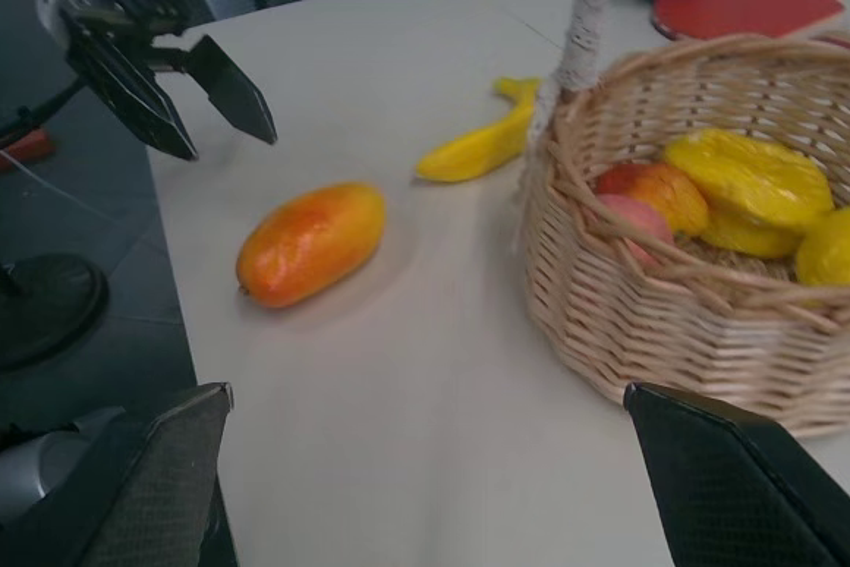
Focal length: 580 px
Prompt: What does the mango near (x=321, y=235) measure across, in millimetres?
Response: 55

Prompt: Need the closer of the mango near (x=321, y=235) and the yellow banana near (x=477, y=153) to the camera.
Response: mango

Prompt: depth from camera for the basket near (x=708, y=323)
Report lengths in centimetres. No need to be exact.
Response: 24

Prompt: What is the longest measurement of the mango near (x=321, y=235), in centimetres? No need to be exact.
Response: 10

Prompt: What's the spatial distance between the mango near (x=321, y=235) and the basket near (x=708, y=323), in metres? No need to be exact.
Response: 0.21

